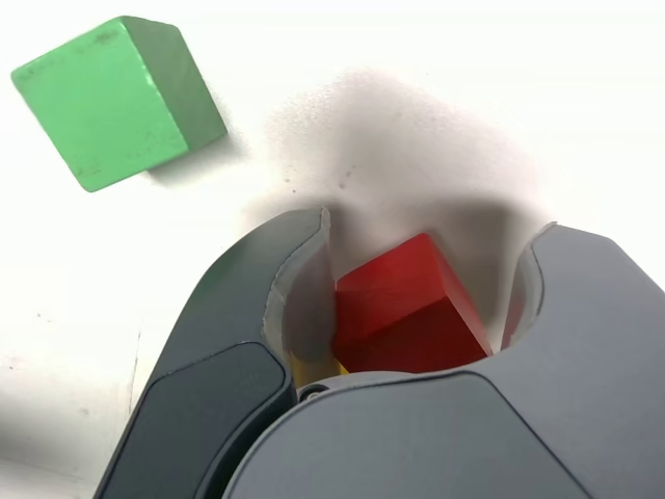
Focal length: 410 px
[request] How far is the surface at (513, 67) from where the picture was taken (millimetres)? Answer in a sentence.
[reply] From the viewpoint of this photo, the surface at (513, 67) is 142 millimetres away.
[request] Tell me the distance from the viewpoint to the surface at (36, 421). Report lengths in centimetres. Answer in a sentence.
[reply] Relative to the camera, the surface at (36, 421) sits at a depth of 23.7 centimetres.
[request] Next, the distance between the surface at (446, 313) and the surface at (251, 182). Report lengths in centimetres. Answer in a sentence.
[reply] The real-world distance between the surface at (446, 313) and the surface at (251, 182) is approximately 9.3 centimetres.
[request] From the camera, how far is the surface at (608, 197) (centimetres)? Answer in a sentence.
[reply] The estimated depth of the surface at (608, 197) from the camera is 16.0 centimetres.
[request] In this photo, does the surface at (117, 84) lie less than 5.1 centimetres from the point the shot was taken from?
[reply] No
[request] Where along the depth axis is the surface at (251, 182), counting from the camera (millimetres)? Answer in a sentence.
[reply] The depth of the surface at (251, 182) is 166 millimetres.
